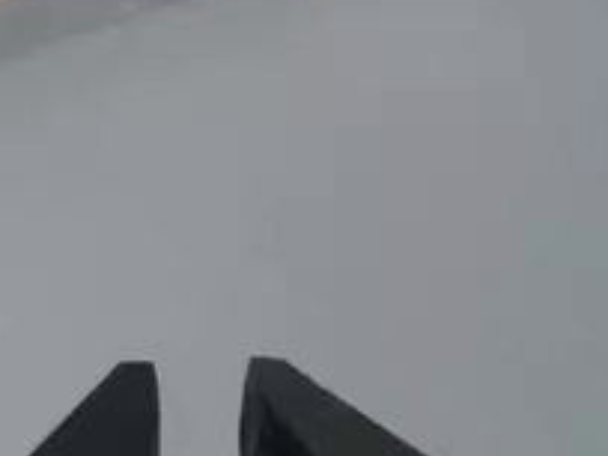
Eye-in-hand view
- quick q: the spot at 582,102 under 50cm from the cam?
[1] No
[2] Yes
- [2] Yes
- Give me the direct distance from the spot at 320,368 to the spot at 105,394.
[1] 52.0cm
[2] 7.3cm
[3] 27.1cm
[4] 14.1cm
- [4] 14.1cm
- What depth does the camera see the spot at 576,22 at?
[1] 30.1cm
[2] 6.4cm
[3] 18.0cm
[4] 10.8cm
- [1] 30.1cm
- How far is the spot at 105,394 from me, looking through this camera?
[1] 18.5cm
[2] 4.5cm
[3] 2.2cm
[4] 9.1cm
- [4] 9.1cm
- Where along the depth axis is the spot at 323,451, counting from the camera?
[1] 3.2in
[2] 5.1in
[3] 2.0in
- [1] 3.2in
